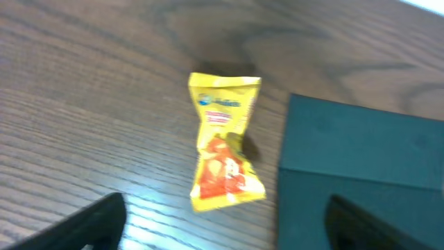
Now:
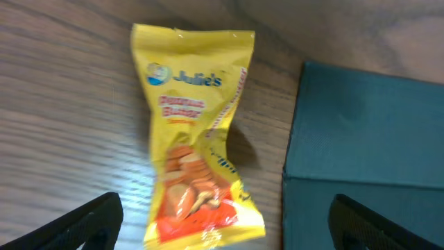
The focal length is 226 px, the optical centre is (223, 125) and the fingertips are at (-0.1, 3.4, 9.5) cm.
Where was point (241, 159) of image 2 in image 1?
[250, 155]
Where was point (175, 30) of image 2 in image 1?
[214, 76]
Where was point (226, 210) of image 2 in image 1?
[240, 180]
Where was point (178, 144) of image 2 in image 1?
[214, 138]
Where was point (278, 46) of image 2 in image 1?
[273, 84]
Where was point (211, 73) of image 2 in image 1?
[234, 100]
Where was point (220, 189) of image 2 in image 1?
[237, 166]
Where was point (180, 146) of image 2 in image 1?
[216, 139]
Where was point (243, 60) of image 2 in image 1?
[252, 93]
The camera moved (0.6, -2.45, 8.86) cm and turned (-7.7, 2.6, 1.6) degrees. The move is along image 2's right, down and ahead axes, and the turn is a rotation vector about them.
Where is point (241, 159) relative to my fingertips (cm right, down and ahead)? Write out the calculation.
Same point in image 1: (250, 155)
Lens distortion: small
With the camera's turn undone = (250, 155) rotated by (7.7, -2.6, -1.6) degrees = (240, 124)
Shift in y = 124 − 159 = -35 px
Pixels from centre = 124 − 125 = -1 px
Depth = (focal length × move down − pixels from centre × move ahead) / shift = (226 × (-2.45) − (-1) × 8.86) / (-35) = (-553.7 − (-8.86)) / (-35) = -544.84 / (-35) = 15.6 cm
Right of the camera = (x − centre x) × depth / focal length = (241 − 223) × 15.6 / 226 = 1.2 cm
Down from the camera = (y − centre y) × depth / focal length = (159 − 125) × 15.6 / 226 = 2.3 cm
From the fingertips = (right, down, depth) − fingertips = (1.2, 2.3, 15.6) − (-0.1, 3.4, 9.5) = (1.3, -1.1, 6.1) cm
Would the fingertips close on that exact spot? no
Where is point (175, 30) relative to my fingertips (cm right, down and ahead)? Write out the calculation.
Same point in image 1: (214, 76)
Lens distortion: small
With the camera's turn undone = (214, 76) rotated by (7.7, -2.6, -1.6) degrees = (201, 43)
Shift in x = 201 − 175 = 26 px
Pixels from centre = 201 − 223 = -22 px
Depth = (focal length × move right − pixels from centre × move ahead) / shift = (226 × 0.6 − (-22) × 8.86) / 26 = (135.6 − (-194.92)) / 26 = 330.52 / 26 = 12.7 cm
Right of the camera = (x − centre x) × depth / focal length = (175 − 223) × 12.7 / 226 = -2.7 cm
Down from the camera = (y − centre y) × depth / focal length = (30 − 125) × 12.7 / 226 = -5.3 cm
From the fingertips = (right, down, depth) − fingertips = (-2.7, -5.3, 12.7) − (-0.1, 3.4, 9.5) = (-2.6, -8.7, 3.2) cm
Would the fingertips close on that exact spot? no
